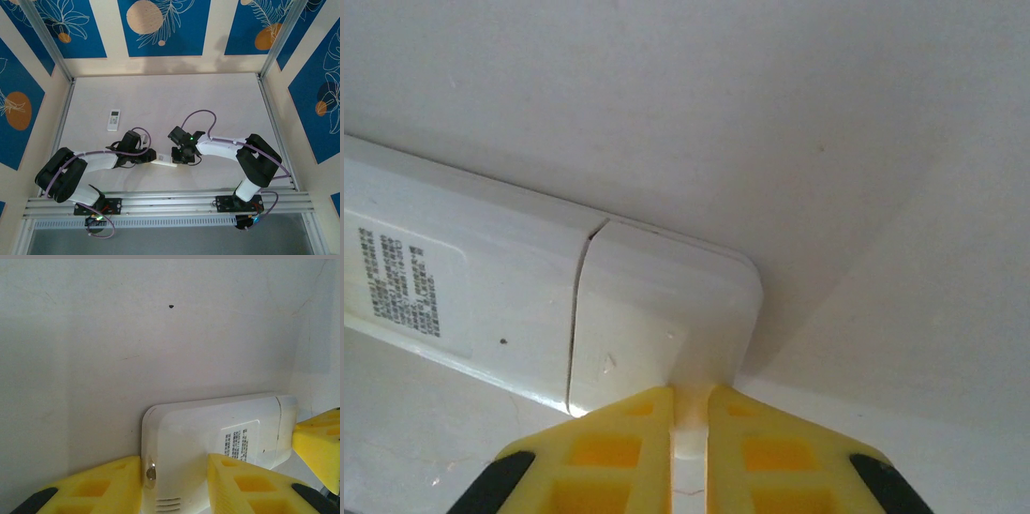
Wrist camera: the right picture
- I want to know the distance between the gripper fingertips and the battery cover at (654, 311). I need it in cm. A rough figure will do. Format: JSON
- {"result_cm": 3}
